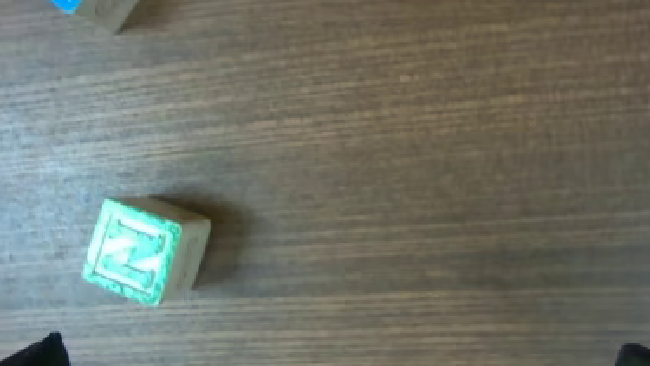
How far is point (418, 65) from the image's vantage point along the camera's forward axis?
0.205m

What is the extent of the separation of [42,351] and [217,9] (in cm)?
15.7

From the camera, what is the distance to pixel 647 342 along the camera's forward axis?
0.195 metres

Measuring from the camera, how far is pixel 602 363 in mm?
197

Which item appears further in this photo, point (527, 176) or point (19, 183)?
point (19, 183)

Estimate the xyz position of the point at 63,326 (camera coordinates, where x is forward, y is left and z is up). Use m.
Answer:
(0.228, 0.104, -0.057)

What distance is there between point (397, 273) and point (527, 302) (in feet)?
0.155

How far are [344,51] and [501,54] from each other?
2.27 inches

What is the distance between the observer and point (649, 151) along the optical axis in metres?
0.194

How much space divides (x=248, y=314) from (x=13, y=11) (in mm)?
156

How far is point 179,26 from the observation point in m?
0.219

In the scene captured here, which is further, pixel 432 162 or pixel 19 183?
pixel 19 183

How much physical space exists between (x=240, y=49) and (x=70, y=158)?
81 mm

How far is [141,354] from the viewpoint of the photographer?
0.223 m

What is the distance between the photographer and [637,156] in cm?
19.4

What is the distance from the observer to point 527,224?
0.200m

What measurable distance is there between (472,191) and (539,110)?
38 mm

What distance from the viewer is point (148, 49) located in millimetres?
221

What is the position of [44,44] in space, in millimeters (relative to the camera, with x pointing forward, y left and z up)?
(228, 113, 56)

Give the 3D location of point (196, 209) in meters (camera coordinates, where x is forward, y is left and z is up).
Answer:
(0.219, 0.049, -0.010)

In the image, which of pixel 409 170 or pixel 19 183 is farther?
pixel 19 183
